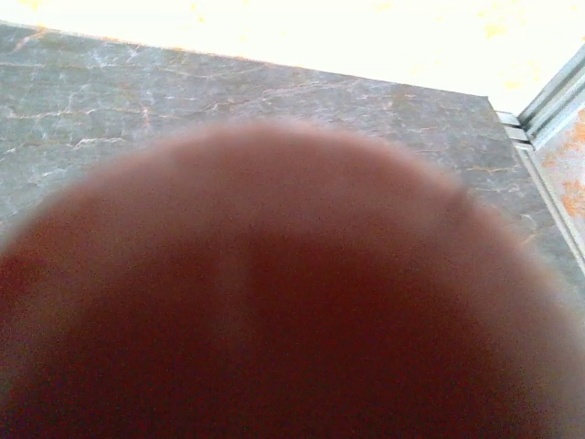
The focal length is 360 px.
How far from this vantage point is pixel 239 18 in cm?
38.8

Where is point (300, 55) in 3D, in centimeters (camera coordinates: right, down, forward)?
(0.5, -19.3, 42.7)

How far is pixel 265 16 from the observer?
1.273 feet

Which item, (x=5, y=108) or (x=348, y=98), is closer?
(x=5, y=108)

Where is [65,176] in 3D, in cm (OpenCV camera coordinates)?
(-18.7, -3.2, 28.6)

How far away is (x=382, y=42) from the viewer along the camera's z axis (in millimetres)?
419

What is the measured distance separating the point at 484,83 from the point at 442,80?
0.059 meters

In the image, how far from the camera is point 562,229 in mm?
407

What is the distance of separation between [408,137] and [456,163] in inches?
2.39

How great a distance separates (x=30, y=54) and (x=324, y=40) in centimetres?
30.6

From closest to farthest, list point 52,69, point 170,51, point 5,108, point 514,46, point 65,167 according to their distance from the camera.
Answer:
point 65,167
point 5,108
point 52,69
point 170,51
point 514,46

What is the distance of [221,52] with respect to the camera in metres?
0.418

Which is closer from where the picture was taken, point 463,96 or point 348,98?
point 348,98

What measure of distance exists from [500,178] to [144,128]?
1.242 ft

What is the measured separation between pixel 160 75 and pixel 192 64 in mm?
41

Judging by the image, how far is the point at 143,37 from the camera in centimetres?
39.8

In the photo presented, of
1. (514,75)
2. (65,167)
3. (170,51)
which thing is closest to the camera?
(65,167)

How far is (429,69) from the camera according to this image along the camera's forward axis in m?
0.450

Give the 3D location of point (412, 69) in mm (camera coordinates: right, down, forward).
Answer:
(147, -185, 450)

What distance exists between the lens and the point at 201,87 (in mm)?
378

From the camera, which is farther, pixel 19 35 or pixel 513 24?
pixel 513 24

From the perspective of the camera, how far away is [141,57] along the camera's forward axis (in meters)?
0.385

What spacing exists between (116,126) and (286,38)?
213 mm
